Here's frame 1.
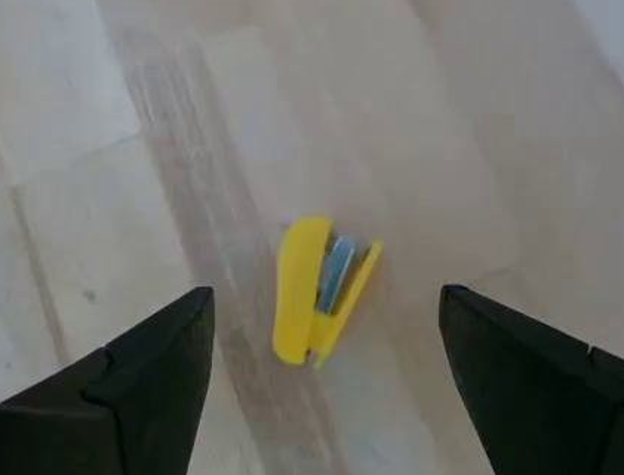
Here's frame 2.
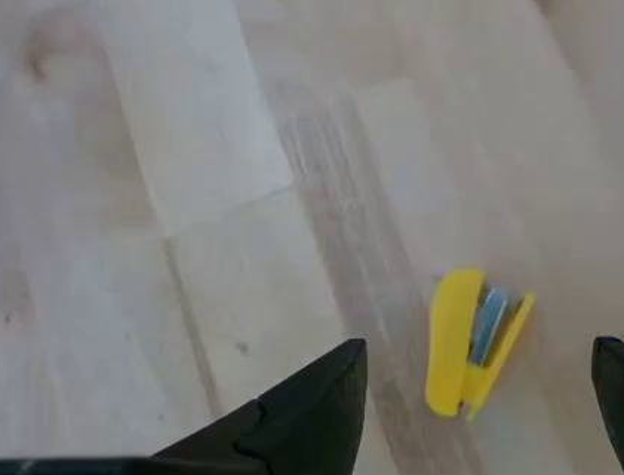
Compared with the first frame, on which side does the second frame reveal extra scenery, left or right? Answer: Left
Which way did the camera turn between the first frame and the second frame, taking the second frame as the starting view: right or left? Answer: Right
